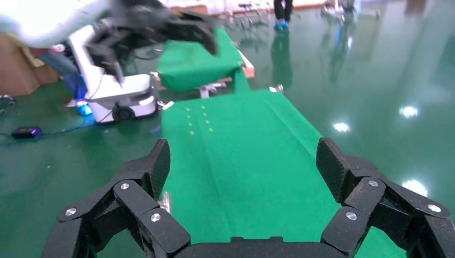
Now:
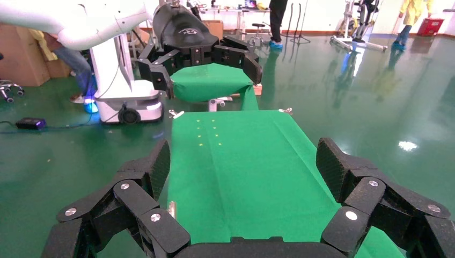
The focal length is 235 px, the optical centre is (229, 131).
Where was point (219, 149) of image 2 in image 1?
[211, 135]
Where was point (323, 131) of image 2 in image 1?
[320, 106]
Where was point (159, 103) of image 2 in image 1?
[152, 97]
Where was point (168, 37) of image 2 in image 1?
[120, 19]
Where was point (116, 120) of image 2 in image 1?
[111, 119]
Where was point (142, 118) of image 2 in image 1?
[136, 114]
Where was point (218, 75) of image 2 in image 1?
[206, 61]
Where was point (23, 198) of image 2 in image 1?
[27, 206]
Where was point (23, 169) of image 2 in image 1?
[24, 178]
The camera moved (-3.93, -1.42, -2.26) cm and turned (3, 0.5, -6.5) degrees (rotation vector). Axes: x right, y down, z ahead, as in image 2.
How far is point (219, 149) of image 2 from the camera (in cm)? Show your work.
In image 1: (211, 135)
Lens distortion: small
Without the rotation = (211, 135) rotated by (-3, -0.5, 6.5) degrees = (208, 145)
Parallax in x = 208 − 219 = -11 px
Pixels from centre = 208 − 229 = -21 px
Depth = (focal length × move right − pixels from centre × move ahead) / parallax = (235 × (-3.93) − (-21) × (-2.26)) / (-11) = (-923.55 − 47.46) / (-11) = -971.01 / (-11) = 88.3 cm
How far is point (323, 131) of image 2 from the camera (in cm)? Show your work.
In image 1: (320, 106)
Lens distortion: small
Without the rotation = (320, 106) rotated by (-3, -0.5, 6.5) degrees = (319, 129)
Parallax in x = 319 − 323 = -4 px, too small to triangulate
Estimated depth ≈ 184.6 cm
